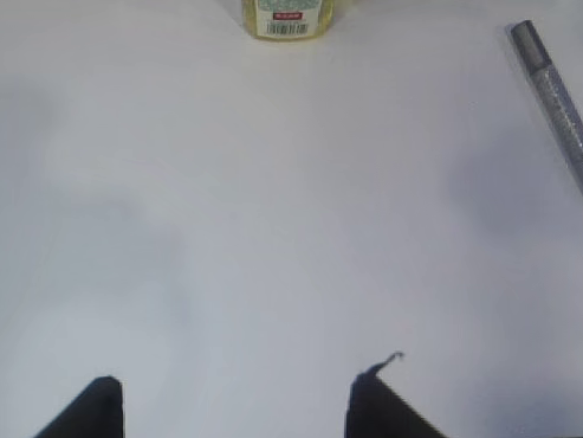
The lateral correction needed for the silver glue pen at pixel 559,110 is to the right.
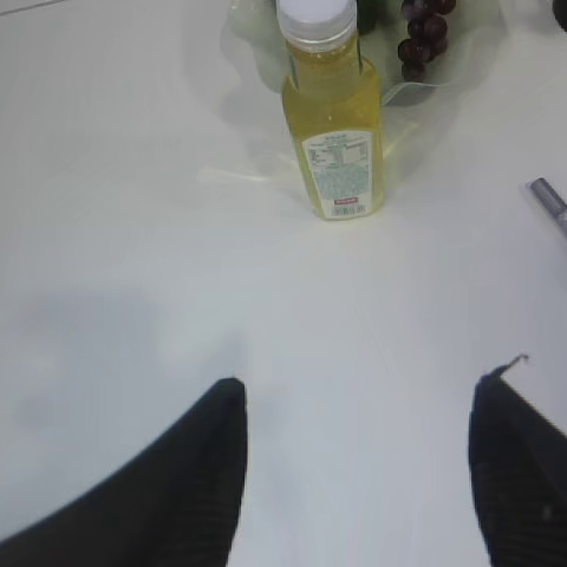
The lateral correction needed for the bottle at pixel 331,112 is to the left.
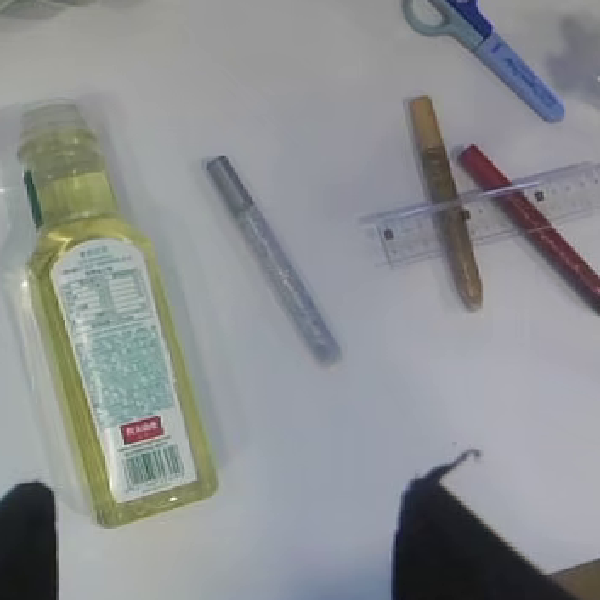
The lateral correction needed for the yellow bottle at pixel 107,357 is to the left.
